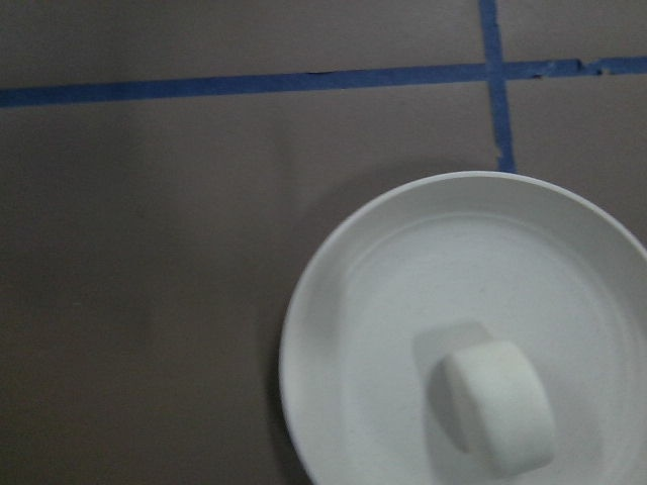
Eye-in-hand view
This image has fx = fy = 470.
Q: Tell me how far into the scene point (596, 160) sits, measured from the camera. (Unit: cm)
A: 26.5
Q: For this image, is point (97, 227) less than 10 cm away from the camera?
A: nope
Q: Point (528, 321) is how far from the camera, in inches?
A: 9.8
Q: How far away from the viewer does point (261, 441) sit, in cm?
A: 25.1
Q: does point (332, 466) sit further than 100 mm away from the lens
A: yep
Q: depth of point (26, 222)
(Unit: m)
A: 0.253
